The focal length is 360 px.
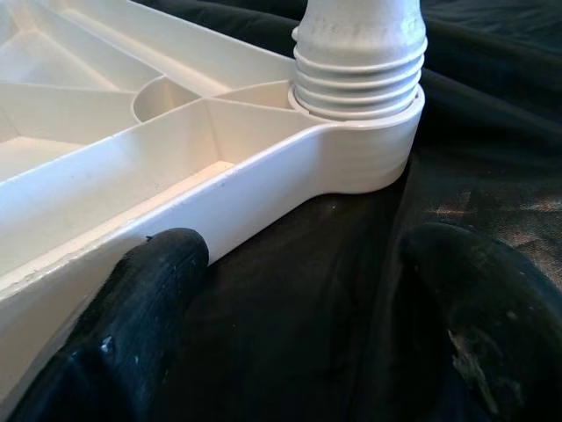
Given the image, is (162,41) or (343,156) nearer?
(343,156)

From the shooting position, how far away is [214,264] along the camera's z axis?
118 millimetres

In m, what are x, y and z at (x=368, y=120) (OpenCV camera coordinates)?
(0.031, -0.031, 0.126)

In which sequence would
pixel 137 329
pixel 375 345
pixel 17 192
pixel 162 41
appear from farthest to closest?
pixel 162 41, pixel 17 192, pixel 375 345, pixel 137 329

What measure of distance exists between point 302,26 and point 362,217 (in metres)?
0.07

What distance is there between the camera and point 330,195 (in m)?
0.14

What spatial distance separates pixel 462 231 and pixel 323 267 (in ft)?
0.17

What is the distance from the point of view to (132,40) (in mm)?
273

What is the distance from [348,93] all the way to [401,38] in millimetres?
24

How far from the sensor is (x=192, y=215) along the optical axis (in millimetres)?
101

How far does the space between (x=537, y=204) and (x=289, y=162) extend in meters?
0.08

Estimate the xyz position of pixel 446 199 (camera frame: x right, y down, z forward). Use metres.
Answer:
(0.059, -0.003, 0.126)

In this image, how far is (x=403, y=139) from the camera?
133mm

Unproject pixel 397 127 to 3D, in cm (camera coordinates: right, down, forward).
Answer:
(4.2, -2.8, 12.7)

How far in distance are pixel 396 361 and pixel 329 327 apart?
0.02 meters

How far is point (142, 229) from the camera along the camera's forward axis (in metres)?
0.09

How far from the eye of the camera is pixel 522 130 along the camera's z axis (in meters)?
0.14

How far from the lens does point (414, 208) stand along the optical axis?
0.413ft

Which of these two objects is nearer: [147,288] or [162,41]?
[147,288]

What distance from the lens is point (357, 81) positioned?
0.392 feet

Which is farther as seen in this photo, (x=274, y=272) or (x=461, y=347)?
(x=274, y=272)

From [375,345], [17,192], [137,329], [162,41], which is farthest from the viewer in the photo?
[162,41]
